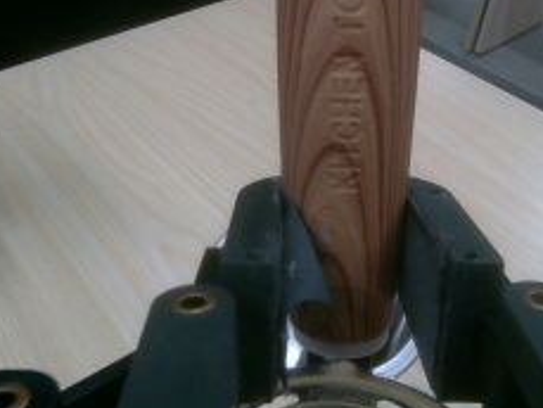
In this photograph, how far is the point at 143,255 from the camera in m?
0.349

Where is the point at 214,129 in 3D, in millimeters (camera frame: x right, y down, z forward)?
(-48, -64, 441)

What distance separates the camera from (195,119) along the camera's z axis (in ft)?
1.474

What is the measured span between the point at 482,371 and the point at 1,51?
114.7 centimetres

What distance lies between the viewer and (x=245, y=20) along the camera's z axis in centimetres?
57.6

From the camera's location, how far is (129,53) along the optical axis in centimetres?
52.3

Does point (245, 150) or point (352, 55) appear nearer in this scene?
point (352, 55)

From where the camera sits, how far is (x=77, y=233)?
1.188 ft

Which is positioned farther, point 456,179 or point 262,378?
point 456,179

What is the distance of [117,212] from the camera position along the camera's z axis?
37.6 centimetres

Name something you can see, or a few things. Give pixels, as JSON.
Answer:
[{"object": "handle", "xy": [349, 138]}]

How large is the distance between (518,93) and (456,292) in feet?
6.228

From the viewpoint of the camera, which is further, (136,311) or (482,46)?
(482,46)

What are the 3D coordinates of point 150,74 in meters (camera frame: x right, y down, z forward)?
(-0.116, -0.125, 0.497)

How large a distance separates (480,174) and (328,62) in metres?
0.366

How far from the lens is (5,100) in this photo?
0.467m

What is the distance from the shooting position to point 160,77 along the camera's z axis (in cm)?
49.5

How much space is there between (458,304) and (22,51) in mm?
1160
